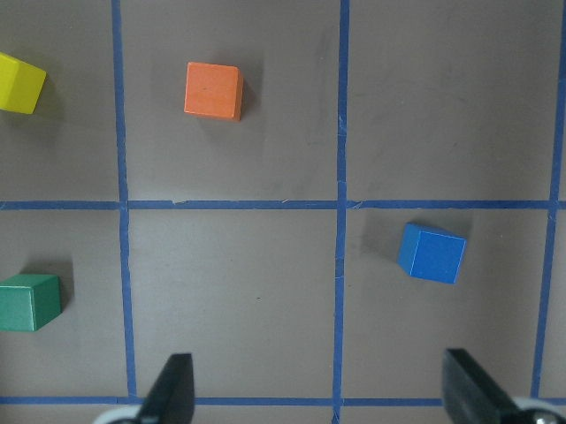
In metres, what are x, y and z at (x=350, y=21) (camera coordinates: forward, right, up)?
(0.435, 0.070, 0.202)

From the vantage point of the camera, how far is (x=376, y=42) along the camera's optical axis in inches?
17.22

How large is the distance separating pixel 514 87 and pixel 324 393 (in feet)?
1.339

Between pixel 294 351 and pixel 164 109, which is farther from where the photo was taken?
pixel 294 351

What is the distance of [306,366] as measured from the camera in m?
0.487

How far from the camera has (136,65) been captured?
0.443 metres

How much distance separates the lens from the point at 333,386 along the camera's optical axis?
490 mm

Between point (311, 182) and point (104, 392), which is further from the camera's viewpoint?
point (104, 392)

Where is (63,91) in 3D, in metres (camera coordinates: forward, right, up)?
(0.447, -0.242, 0.132)

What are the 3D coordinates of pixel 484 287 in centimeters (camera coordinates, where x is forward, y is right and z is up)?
(47.2, 22.9, -8.7)

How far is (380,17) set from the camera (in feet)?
1.424

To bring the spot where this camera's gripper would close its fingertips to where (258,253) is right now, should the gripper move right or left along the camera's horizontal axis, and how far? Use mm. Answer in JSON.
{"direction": "left", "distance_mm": 42}

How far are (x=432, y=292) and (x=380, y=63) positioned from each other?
0.866ft

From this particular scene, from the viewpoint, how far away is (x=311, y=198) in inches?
18.13

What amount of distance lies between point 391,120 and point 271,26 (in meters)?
0.163

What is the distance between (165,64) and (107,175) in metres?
0.139

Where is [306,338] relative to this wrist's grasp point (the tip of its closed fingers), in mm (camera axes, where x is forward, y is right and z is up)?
(322, 14, -91)

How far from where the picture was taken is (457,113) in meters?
0.447

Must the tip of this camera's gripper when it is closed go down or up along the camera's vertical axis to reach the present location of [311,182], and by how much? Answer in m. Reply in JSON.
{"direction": "up", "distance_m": 0.091}

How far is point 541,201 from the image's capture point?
18.05 inches

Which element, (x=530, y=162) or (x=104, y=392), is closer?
(x=530, y=162)

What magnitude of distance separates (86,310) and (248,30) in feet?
1.204

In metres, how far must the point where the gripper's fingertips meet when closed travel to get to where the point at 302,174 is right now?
0.313

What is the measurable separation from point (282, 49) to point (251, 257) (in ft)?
0.759

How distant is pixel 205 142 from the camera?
17.85 inches
